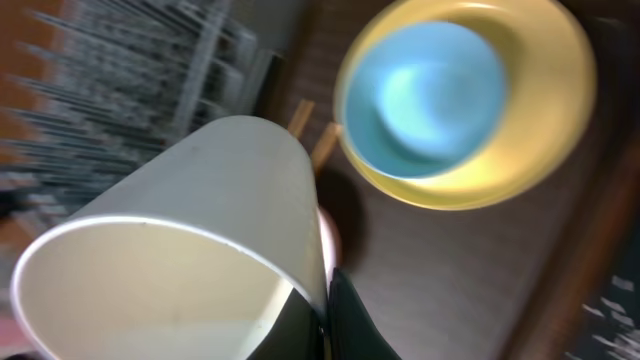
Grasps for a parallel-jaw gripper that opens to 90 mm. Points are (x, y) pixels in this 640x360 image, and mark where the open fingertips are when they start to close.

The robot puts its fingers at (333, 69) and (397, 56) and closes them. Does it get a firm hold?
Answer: No

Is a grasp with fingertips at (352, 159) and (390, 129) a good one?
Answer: Yes

